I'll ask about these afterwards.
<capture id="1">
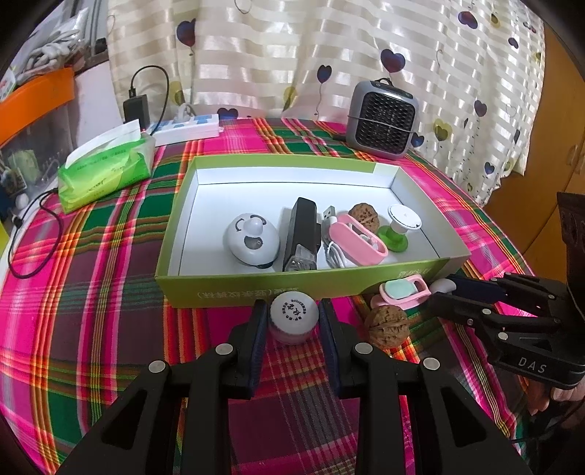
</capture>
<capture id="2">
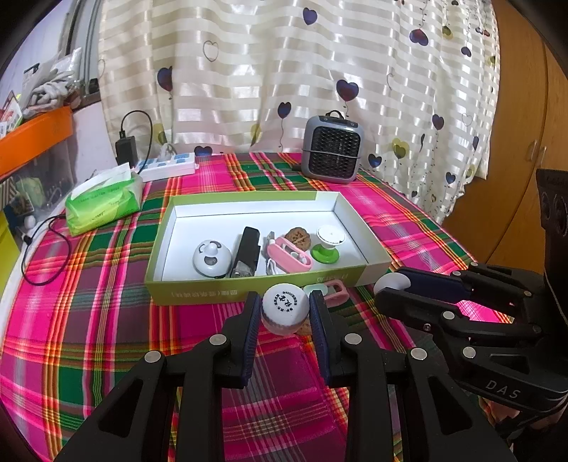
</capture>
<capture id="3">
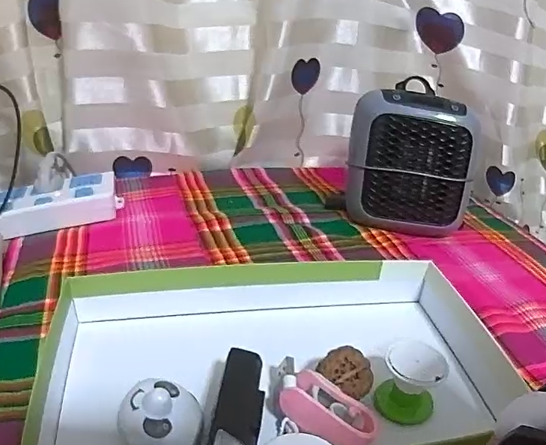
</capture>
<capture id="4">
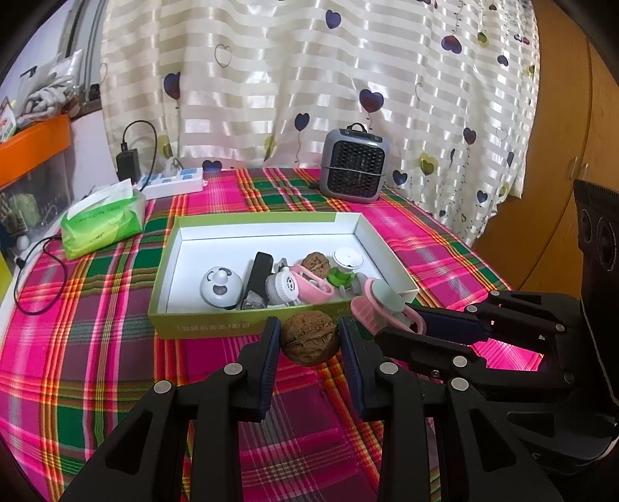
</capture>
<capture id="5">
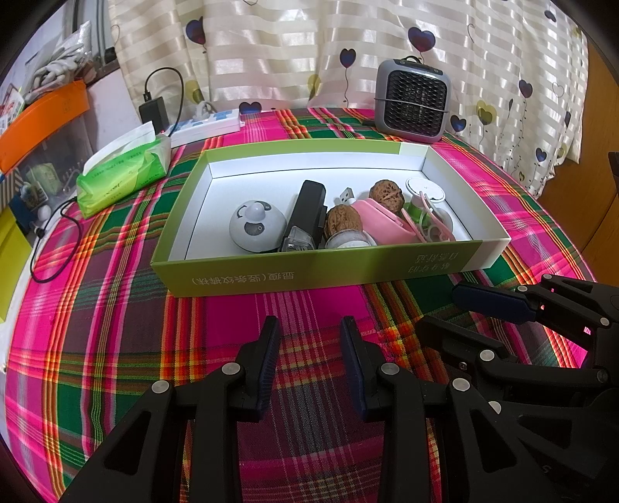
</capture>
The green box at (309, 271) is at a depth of 0.13 metres.
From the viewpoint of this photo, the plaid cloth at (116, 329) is 0.12 metres away.
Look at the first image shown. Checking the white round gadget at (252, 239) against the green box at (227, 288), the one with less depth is the green box.
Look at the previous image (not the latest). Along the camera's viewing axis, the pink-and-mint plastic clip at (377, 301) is 0.12 metres out.
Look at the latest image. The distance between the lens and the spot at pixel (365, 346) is 0.09 metres.
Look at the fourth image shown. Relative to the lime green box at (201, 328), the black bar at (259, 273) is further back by 0.04 metres.
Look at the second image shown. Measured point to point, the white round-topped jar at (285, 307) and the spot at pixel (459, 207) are 1.06 metres apart.
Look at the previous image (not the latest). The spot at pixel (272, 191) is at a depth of 0.42 metres.
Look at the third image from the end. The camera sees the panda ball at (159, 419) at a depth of 0.19 metres.
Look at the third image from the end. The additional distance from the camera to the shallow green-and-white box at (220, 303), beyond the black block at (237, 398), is 0.09 metres.
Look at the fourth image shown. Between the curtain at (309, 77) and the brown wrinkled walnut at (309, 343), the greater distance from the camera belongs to the curtain.
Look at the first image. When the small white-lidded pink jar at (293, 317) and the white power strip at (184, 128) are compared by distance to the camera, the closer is the small white-lidded pink jar.
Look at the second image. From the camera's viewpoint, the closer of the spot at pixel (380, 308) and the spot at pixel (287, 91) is the spot at pixel (380, 308).
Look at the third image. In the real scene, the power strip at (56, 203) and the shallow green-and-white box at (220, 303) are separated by 0.22 metres, point to point.
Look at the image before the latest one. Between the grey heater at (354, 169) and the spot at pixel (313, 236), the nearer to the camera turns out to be the spot at pixel (313, 236).
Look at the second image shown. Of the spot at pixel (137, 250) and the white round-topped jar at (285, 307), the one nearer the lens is the white round-topped jar at (285, 307).
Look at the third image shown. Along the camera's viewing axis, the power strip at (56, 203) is 0.40 metres out.
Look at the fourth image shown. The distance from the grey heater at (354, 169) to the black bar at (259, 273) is 0.28 metres.
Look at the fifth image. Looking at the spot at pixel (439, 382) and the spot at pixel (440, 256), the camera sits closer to the spot at pixel (439, 382).
